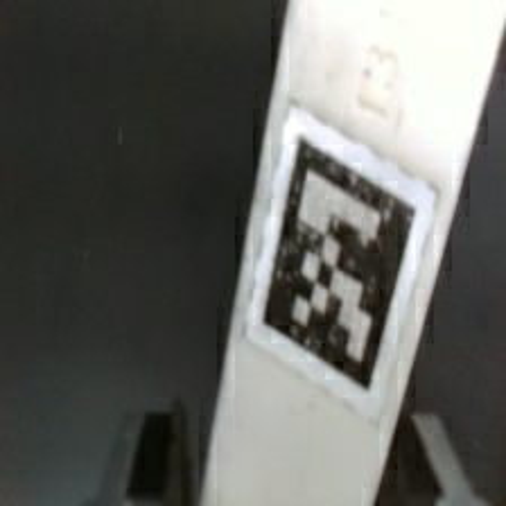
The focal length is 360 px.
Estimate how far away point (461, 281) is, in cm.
11.4
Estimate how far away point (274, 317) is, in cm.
6.4
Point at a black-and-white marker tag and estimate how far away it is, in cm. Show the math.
Position in the image: (344, 233)
Edge pixels: (264, 244), (412, 282)
Apparent size = sqrt((412 - 264)^2 + (282 - 244)^2) = 153 px
Physical size: about 2.5 cm
Depth = focal length * physical size / apparent size = 360 * 2.5 / 153 = 5.9 cm
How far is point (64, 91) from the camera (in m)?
0.12
